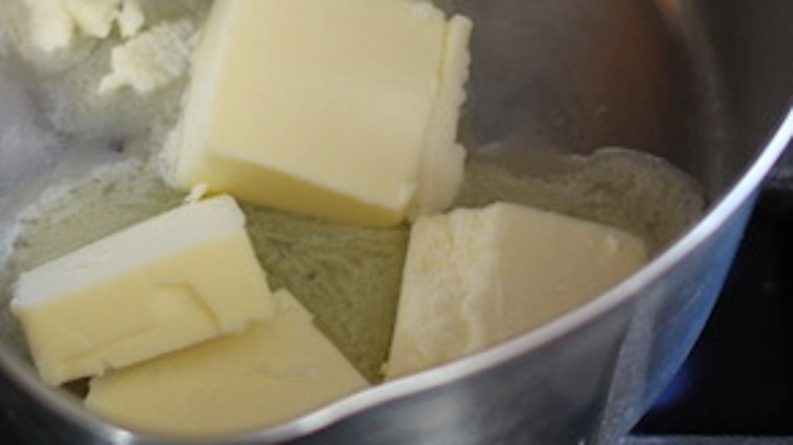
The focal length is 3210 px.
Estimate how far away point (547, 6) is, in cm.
48.4
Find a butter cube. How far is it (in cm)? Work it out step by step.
Location: (324, 96)
Endpoints: (191, 63), (457, 128)
Size in the image = sqrt((457 - 191)^2 + (128 - 63)^2) = 274 px
Actual size ≈ 3.8 cm
Distance from the camera = focal length * actual size / size in the image = 3210 * 3.8 / 274 = 44.5 cm
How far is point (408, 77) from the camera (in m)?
0.450
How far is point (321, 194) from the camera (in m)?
0.438
